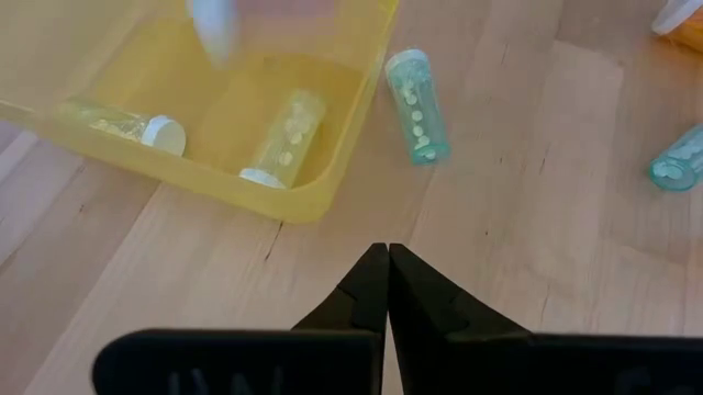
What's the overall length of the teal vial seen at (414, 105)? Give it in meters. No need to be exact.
0.07 meters
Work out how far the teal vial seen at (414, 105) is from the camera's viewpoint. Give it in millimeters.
213 millimeters
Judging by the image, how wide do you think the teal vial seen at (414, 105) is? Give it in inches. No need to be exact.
1 inch
